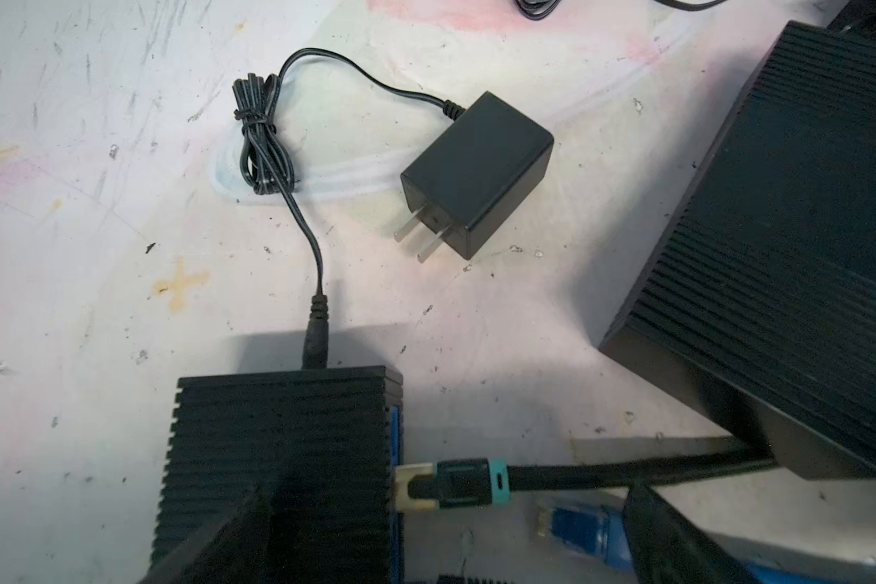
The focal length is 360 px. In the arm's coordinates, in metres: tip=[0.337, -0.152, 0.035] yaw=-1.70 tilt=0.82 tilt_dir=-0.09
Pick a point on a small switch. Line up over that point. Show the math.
Small switch: at (281, 430)
Going straight down, the gripper lands at: (441, 495)
Error right in the picture ≈ -0.047 m
Error up in the picture ≈ 0.017 m
Picture right, in the arm's axes = (cos(yaw), sin(yaw)) = (cos(-1.70), sin(-1.70)) = (-0.129, -0.992)
Picture up, in the arm's axes = (-sin(yaw), cos(yaw)) = (0.992, -0.129)
Move = error right · picture right + error up · picture up = -0.047 · (-0.129, -0.992) + 0.017 · (0.992, -0.129) = (0.023, 0.044) m
Goal = tip + move = (0.337, -0.152) + (0.023, 0.044) = (0.360, -0.108) m
Length of the move = √(0.023² + 0.044²) = 0.050 m
Lined up to begin with (within 0.02 m)? 0.050 ≥ 0.02, so no
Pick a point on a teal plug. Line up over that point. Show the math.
Teal plug: at (460, 483)
Going straight down, the gripper lands at: (441, 495)
Error right in the picture ≈ 0.006 m
Error up in the picture ≈ 0.003 m
Picture right, in the arm's axes = (cos(yaw), sin(yaw)) = (cos(-1.70), sin(-1.70)) = (-0.129, -0.992)
Picture up, in the arm's axes = (-sin(yaw), cos(yaw)) = (0.992, -0.129)
Move = error right · picture right + error up · picture up = 0.006 · (-0.129, -0.992) + 0.003 · (0.992, -0.129) = (0.002, -0.006) m
Goal = tip + move = (0.337, -0.152) + (0.002, -0.006) = (0.339, -0.158) m
Length of the move = √(0.002² + (-0.006)²) = 0.006 m
Lined up to begin with (within 0.02 m)? 0.006 < 0.02, so yes
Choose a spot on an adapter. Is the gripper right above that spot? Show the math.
Adapter: at (477, 174)
Going straight down, the gripper lands at: (441, 495)
Error right in the picture ≈ 0.014 m
Error up in the picture ≈ 0.098 m
Picture right, in the arm's axes = (cos(yaw), sin(yaw)) = (cos(-1.70), sin(-1.70)) = (-0.129, -0.992)
Picture up, in the arm's axes = (-sin(yaw), cos(yaw)) = (0.992, -0.129)
Move = error right · picture right + error up · picture up = 0.014 · (-0.129, -0.992) + 0.098 · (0.992, -0.129) = (0.095, -0.027) m
Goal = tip + move = (0.337, -0.152) + (0.095, -0.027) = (0.432, -0.179) m
Length of the move = √(0.095² + (-0.027)²) = 0.099 m
Lined up (within 0.02 m)? 0.099 ≥ 0.02, so no
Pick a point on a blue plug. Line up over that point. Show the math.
Blue plug: at (571, 528)
Going straight down, the gripper lands at: (441, 495)
Error right in the picture ≈ 0.040 m
Error up in the picture ≈ -0.010 m
Picture right, in the arm's axes = (cos(yaw), sin(yaw)) = (cos(-1.70), sin(-1.70)) = (-0.129, -0.992)
Picture up, in the arm's axes = (-sin(yaw), cos(yaw)) = (0.992, -0.129)
Move = error right · picture right + error up · picture up = 0.040 · (-0.129, -0.992) + (-0.010) · (0.992, -0.129) = (-0.015, -0.038) m
Goal = tip + move = (0.337, -0.152) + (-0.015, -0.038) = (0.322, -0.190) m
Length of the move = √((-0.015)² + (-0.038)²) = 0.041 m
Lined up to begin with (within 0.02 m)? 0.041 ≥ 0.02, so no
